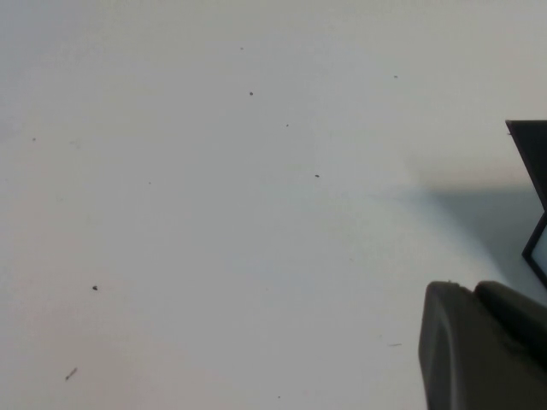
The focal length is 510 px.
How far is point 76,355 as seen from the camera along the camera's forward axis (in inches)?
10.78

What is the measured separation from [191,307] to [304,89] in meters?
0.255

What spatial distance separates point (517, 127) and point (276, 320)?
0.189 metres

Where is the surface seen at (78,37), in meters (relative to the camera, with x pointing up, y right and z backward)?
(0.179, -0.196, -0.532)

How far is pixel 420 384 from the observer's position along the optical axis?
26.6 centimetres

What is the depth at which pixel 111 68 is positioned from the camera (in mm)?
490

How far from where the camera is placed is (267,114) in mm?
443

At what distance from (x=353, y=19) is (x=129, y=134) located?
0.305 m

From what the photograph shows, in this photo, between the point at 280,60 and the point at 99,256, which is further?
the point at 280,60

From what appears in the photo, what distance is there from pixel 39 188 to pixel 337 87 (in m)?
0.269

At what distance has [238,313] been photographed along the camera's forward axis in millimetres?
296

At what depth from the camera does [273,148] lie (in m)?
0.410

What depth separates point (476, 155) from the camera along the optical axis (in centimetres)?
40.6

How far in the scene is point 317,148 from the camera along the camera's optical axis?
411 mm

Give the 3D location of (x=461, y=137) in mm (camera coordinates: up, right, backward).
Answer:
(61, 156, -424)

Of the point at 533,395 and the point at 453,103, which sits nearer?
the point at 533,395

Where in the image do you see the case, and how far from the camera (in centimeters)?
(532, 171), 29.3 centimeters

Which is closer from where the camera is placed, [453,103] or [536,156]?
[536,156]
